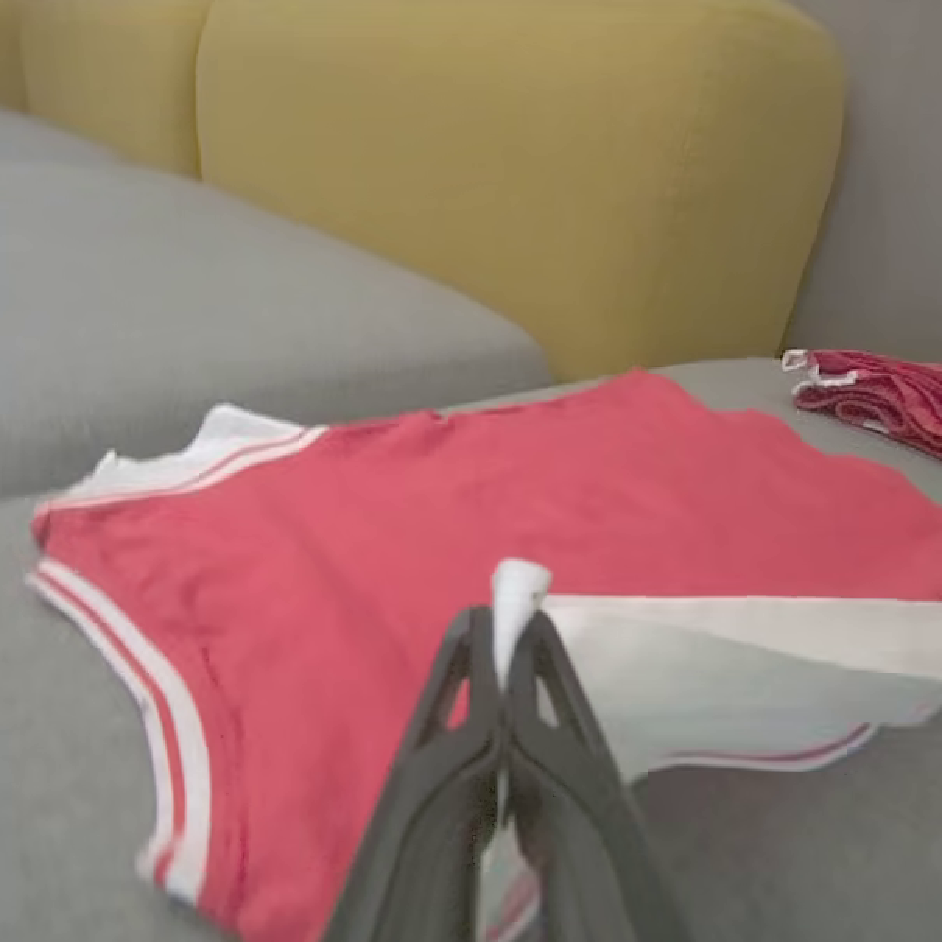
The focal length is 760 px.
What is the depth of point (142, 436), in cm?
54.0
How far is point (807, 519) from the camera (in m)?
0.39
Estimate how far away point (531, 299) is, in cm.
86.8
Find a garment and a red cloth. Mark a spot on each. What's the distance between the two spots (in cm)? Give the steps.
Garment: at (267, 561), depth ≈ 29.8 cm
Red cloth: at (938, 408), depth ≈ 49.6 cm
Gap across the image ≈ 39.5 cm
Depth gap = 49.6 - 29.8 = 19.8 cm
Straight-line distance = √(gap across the image² + depth gap²) = √(39.5² + 19.8²) = 44.2 cm
